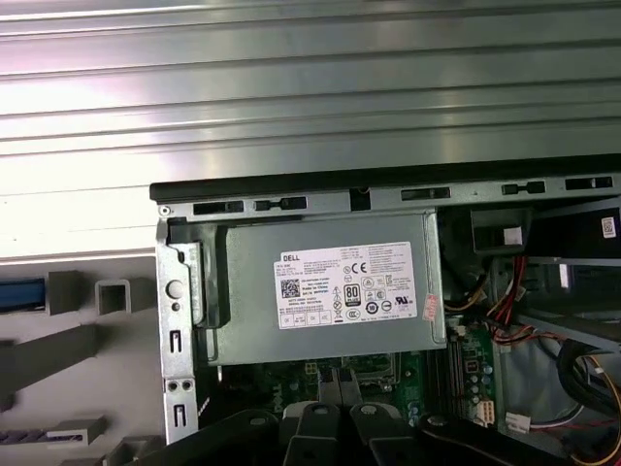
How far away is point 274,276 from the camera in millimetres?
214

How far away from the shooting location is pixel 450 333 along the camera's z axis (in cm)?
34.6

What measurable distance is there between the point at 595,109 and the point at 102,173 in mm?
499

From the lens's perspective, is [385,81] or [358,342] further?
[385,81]

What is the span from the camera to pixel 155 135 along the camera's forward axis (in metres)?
0.38

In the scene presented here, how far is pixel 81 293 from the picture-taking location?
363 mm

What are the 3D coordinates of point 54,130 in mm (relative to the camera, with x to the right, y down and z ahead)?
(-252, -106, 374)

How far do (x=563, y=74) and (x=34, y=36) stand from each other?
0.53 meters

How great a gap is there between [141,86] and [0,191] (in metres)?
0.17

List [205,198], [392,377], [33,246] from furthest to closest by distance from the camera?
[33,246] → [392,377] → [205,198]

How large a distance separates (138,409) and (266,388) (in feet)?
0.41

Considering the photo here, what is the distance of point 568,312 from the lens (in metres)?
0.34

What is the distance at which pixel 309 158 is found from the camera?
0.38 metres

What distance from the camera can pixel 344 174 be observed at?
20.6 centimetres

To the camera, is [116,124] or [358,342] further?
[116,124]

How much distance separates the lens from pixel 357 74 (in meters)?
0.38

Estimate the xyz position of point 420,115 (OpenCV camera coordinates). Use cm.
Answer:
(11.0, -12.3, 38.2)
